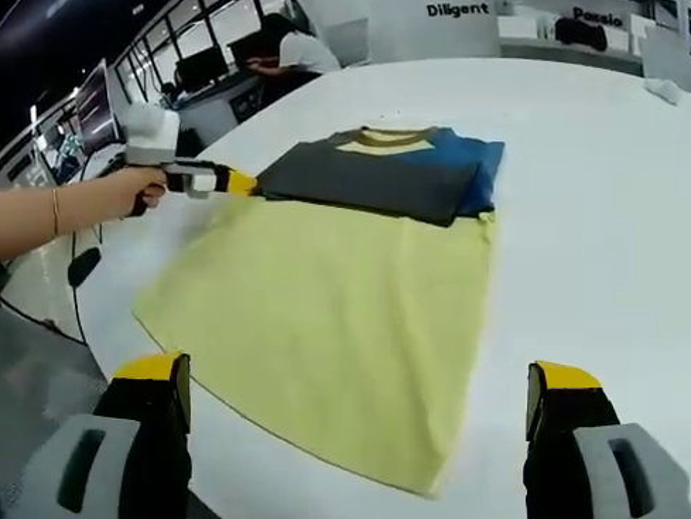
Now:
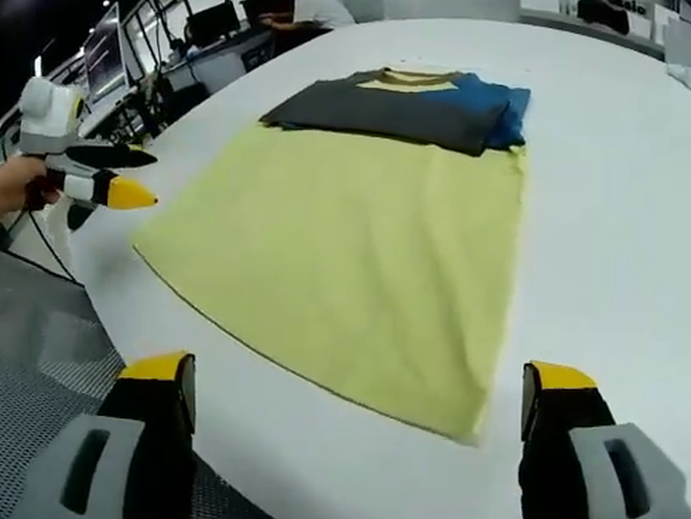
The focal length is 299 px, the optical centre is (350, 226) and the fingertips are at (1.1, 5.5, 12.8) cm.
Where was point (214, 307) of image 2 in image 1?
[207, 376]
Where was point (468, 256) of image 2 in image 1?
[433, 333]
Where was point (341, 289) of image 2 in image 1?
[317, 363]
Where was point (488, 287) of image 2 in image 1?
[451, 361]
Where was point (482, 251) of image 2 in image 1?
[447, 326]
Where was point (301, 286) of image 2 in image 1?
[282, 360]
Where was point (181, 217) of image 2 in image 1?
[175, 287]
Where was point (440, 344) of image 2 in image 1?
[405, 411]
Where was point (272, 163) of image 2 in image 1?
[257, 236]
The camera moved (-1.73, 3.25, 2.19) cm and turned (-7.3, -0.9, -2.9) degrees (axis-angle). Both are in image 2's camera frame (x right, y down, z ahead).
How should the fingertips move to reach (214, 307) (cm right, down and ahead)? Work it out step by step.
Match in image 1: (207, 376)
Lens distortion: too large to triangulate
Estimated depth ≈ 19.4 cm
Right of the camera ≈ -9.8 cm
Down from the camera ≈ 5.8 cm
From the fingertips = (right, down, depth) − fingertips = (-9.8, 5.8, 19.4) − (1.1, 5.5, 12.8) = (-10.9, 0.3, 6.6) cm
Would the fingertips close on that exact spot? no
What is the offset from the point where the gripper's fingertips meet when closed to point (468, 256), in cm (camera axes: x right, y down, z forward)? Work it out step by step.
Match in image 1: (433, 333)
Lens distortion: too large to triangulate
Estimated depth ≈ 17.8 cm
Right of the camera ≈ 7.5 cm
Down from the camera ≈ 1.9 cm
From the fingertips = (right, down, depth) − fingertips = (7.5, 1.9, 17.8) − (1.1, 5.5, 12.8) = (6.4, -3.6, 5.0) cm
Would the fingertips close on that exact spot? no
